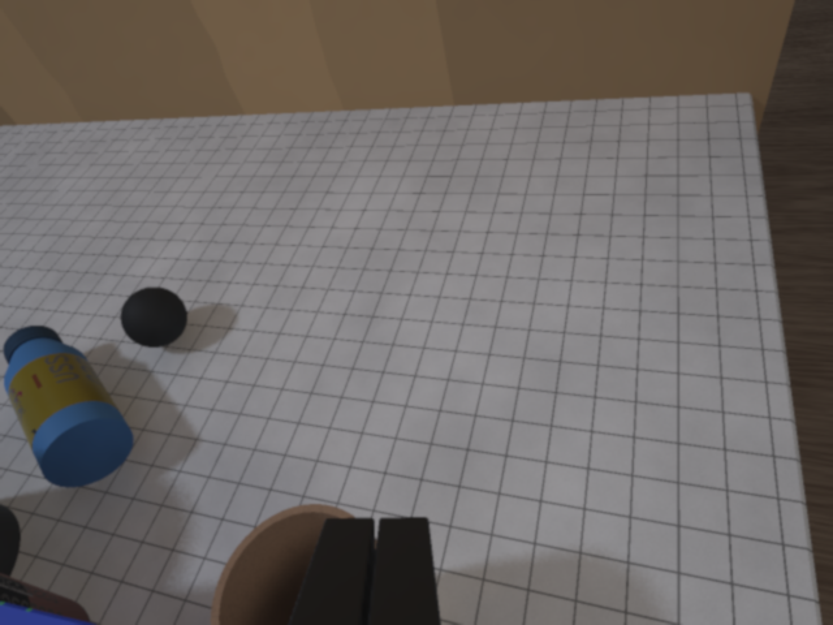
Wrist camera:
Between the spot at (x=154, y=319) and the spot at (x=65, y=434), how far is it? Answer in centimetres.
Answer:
7.9
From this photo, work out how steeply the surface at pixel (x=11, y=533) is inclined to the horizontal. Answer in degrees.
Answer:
87
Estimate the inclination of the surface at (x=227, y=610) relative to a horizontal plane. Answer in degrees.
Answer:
89
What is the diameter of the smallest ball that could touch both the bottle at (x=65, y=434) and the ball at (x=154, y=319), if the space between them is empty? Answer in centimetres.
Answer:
2.5
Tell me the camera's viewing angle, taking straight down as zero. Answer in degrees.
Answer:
41
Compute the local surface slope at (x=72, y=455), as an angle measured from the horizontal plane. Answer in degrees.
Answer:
90
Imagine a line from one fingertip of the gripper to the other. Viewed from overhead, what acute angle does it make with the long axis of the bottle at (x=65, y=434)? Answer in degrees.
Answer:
48
